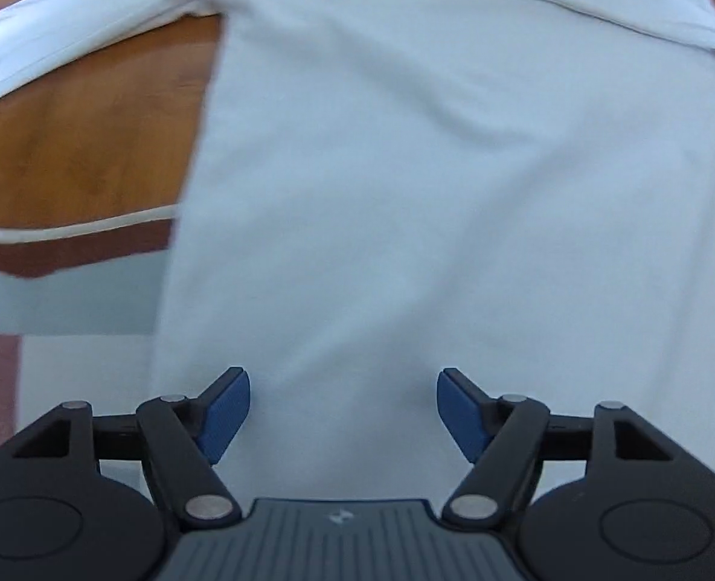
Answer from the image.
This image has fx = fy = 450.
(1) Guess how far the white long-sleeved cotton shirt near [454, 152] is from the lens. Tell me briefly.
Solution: Approximately 19.6 centimeters.
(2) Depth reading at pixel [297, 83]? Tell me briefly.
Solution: 20.5 centimeters, roughly.
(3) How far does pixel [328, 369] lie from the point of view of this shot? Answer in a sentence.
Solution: It's 16.7 centimeters away.
